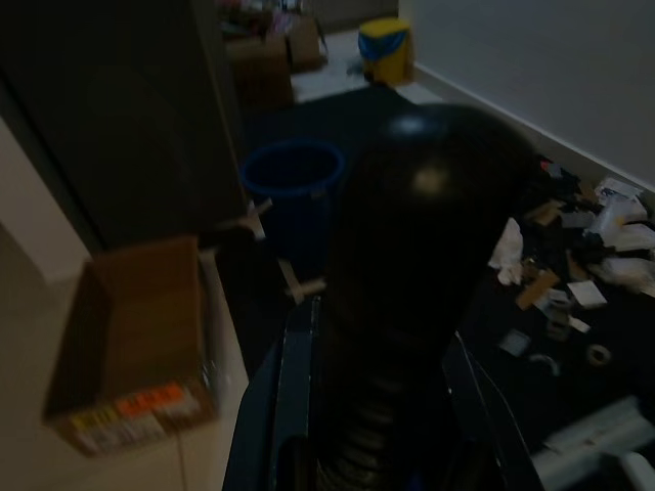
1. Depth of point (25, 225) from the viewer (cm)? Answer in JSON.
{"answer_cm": 99.7}
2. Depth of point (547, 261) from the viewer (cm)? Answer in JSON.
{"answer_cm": 110.8}
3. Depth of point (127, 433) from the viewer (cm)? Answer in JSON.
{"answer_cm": 81.0}
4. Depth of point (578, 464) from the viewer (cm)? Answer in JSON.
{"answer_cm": 75.9}
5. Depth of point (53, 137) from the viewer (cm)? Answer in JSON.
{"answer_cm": 100.6}
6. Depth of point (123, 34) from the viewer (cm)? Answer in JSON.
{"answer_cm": 93.7}
